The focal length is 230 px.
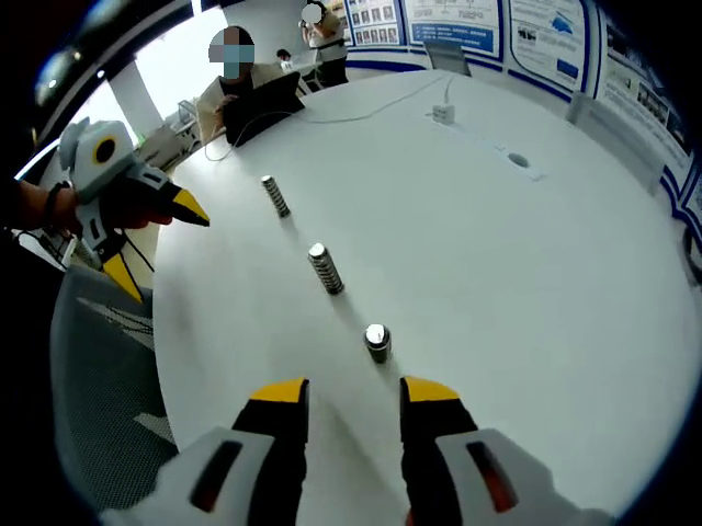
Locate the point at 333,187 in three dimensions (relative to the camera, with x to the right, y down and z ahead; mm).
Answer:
(-28, -108, 282)

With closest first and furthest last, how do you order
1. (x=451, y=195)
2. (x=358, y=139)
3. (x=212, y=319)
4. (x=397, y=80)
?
(x=212, y=319) → (x=451, y=195) → (x=358, y=139) → (x=397, y=80)

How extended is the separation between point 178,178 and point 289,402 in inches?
26.63

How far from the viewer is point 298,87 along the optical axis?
150.5 centimetres

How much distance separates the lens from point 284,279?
8.62 inches

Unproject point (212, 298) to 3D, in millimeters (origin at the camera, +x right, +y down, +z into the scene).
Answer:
(-160, 30, 222)

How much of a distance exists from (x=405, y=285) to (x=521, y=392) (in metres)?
0.14

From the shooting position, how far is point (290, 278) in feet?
0.72

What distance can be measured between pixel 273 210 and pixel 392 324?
0.21 metres

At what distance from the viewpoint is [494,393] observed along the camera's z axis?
13.5 centimetres

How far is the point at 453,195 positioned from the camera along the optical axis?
0.805 ft

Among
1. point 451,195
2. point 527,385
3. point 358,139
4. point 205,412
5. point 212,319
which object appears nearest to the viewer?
point 527,385

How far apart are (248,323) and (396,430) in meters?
0.16

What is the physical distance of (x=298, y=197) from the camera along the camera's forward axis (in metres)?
0.28

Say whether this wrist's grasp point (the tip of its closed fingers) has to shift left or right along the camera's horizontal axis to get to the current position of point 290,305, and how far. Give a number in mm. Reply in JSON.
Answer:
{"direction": "left", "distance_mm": 64}

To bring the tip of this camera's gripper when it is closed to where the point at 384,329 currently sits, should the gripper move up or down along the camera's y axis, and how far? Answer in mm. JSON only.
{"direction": "up", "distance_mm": 30}

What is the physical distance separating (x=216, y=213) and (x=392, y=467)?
1.267 ft

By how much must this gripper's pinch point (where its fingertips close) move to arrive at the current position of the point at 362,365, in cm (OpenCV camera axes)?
(0.1, 1.0, 4.1)

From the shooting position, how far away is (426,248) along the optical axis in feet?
0.70

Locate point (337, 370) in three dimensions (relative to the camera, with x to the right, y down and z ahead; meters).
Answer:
(-0.014, 0.077, 0.167)

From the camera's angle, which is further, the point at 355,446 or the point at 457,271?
the point at 457,271

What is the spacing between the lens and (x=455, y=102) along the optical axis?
16.63 inches

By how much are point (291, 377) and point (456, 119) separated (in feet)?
1.66

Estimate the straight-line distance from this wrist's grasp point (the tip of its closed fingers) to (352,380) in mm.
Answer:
42

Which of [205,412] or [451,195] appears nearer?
[205,412]

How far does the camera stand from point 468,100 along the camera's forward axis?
436 mm

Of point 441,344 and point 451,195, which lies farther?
point 451,195
